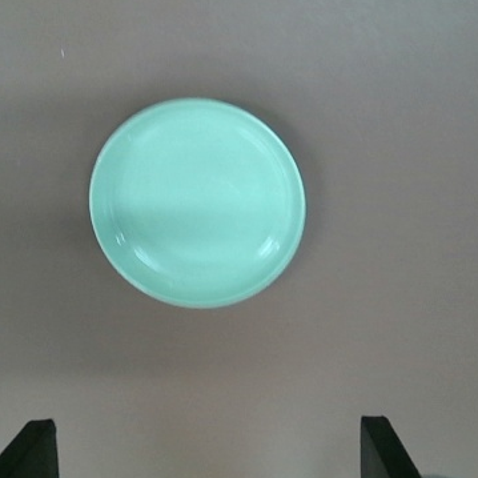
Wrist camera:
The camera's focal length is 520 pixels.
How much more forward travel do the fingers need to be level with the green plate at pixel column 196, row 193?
338 mm.
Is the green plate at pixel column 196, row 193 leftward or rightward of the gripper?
Left.
